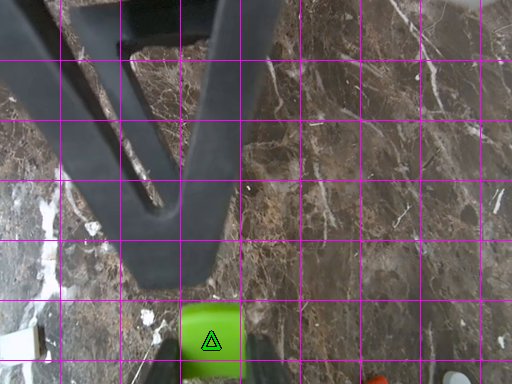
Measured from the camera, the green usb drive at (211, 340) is 3.6 in away.
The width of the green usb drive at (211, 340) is 0.7 in.
